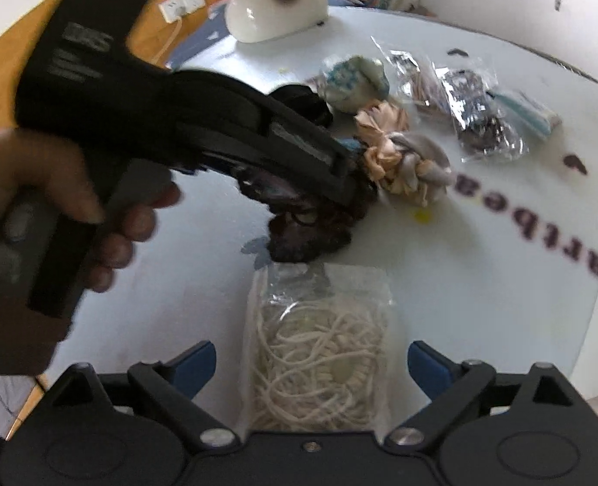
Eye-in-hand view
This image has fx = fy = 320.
Input: I'd like to know which is nearer the camera: pixel column 331, row 264 or pixel column 239, row 417.
A. pixel column 331, row 264
B. pixel column 239, row 417
Output: B
Input: How far back from the lens is pixel column 573, row 335?
A. 0.015 m
B. 0.143 m
C. 0.068 m
D. 0.032 m
Output: B
Input: Would you say pixel column 277, row 373 or pixel column 471, row 371 is farther from the camera?
A. pixel column 277, row 373
B. pixel column 471, row 371
Output: A
Input: Between pixel column 178, row 221 and pixel column 530, row 32, which is at greater depth?
A. pixel column 178, row 221
B. pixel column 530, row 32
Output: B
